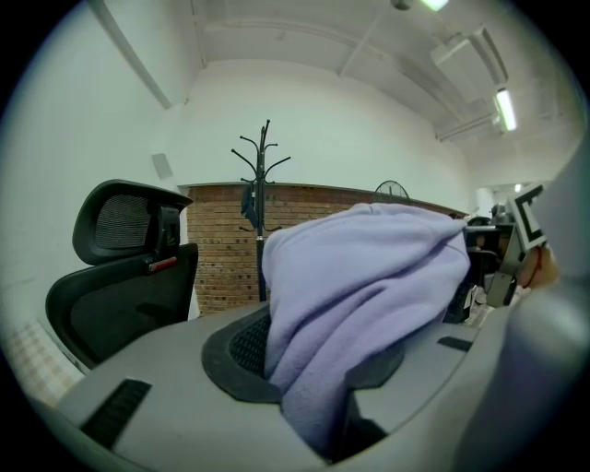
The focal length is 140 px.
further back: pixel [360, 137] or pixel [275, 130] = pixel [360, 137]
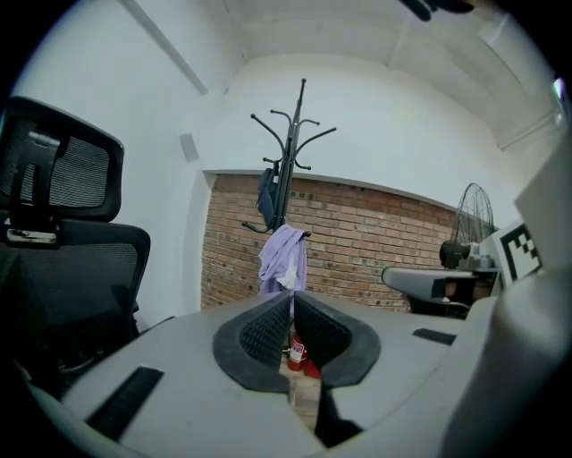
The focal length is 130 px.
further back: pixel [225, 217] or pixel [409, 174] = pixel [225, 217]
